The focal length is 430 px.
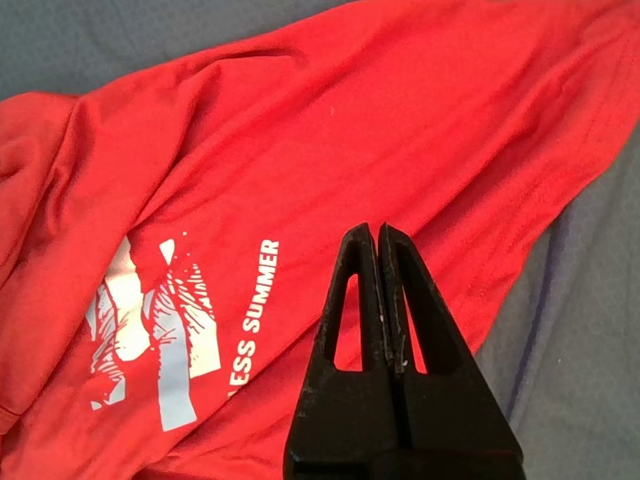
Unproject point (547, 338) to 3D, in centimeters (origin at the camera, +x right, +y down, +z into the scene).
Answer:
(13.8, 6.0, 25.3)

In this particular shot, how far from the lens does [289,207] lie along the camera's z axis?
27.5cm

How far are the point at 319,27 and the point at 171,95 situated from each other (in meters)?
0.102

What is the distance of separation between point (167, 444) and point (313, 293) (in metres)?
0.138

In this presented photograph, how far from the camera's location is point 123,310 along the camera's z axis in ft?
0.964

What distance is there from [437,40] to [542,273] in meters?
0.158

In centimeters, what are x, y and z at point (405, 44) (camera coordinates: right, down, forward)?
(5.2, -12.0, 26.0)

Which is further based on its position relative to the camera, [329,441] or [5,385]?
[5,385]

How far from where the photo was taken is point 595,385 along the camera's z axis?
0.858 ft

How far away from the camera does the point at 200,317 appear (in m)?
0.284

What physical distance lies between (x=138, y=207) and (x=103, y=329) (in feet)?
0.292

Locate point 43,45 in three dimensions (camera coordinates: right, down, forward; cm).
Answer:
(-19.0, -13.4, 30.2)

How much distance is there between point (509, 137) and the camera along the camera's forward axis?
0.252 metres

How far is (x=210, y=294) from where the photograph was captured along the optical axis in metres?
0.283

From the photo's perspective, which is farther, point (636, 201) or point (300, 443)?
point (636, 201)

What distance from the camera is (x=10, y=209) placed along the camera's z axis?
293mm

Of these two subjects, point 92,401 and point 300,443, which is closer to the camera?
point 300,443

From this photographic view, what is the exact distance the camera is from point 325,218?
0.892ft

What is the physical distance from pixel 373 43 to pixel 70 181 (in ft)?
0.712

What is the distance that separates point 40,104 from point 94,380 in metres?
0.186

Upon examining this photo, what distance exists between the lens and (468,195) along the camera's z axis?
259 mm
